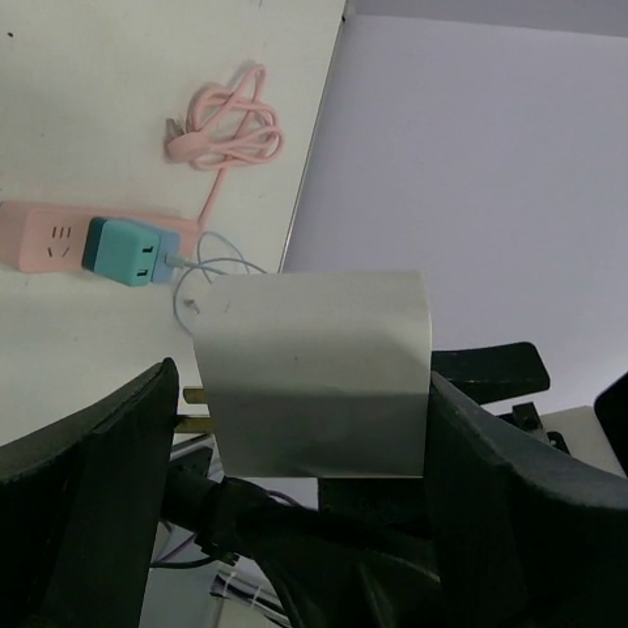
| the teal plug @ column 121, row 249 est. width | 2.0 inches |
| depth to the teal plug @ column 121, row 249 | 14.3 inches |
